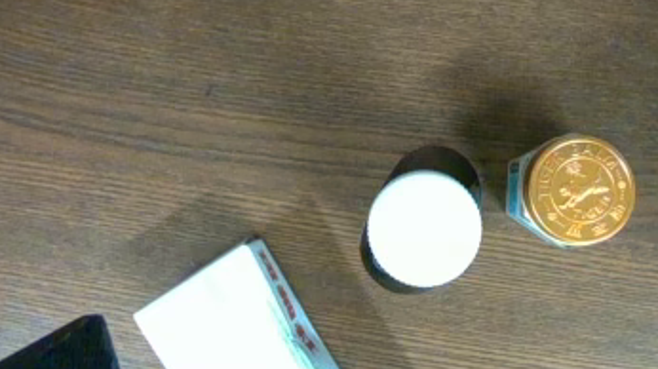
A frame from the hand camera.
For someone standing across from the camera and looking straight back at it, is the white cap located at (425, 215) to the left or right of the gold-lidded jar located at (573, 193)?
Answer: right
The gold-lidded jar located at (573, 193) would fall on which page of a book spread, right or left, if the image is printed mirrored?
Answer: left
